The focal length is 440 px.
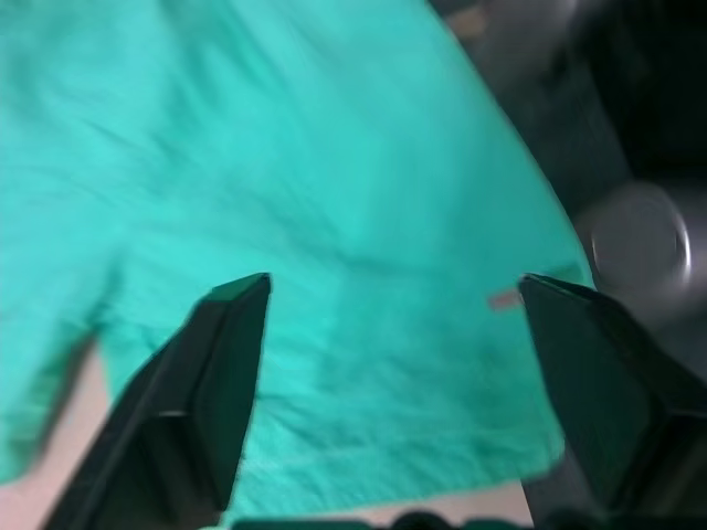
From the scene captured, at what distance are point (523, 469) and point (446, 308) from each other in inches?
2.65

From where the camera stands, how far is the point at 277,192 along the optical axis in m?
0.205

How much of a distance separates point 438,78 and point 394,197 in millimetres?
63

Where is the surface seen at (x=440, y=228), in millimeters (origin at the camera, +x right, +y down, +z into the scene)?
(38, -16, 185)

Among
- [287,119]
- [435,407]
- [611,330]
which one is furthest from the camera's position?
[287,119]

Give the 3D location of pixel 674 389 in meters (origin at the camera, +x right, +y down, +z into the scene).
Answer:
(0.046, 0.018, 0.061)

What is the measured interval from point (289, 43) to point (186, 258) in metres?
0.121

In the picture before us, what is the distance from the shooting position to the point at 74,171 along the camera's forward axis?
24.2 cm

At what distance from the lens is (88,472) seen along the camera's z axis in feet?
0.184

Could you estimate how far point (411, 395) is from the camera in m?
0.177

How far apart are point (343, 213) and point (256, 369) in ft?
0.369

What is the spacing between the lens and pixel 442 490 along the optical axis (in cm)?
16.7

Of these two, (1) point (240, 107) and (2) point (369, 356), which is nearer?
(2) point (369, 356)

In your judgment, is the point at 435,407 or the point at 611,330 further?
the point at 435,407

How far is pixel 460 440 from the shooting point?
16.9cm

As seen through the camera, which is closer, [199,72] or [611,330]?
[611,330]

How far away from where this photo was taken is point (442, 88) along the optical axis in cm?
20.2

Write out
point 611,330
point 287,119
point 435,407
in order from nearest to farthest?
point 611,330
point 435,407
point 287,119

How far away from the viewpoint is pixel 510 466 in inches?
6.45

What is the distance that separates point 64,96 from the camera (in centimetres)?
25.4

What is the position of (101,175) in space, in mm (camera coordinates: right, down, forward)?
(-137, -49, 237)

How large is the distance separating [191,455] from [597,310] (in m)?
0.072

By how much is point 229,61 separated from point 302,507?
0.218 m
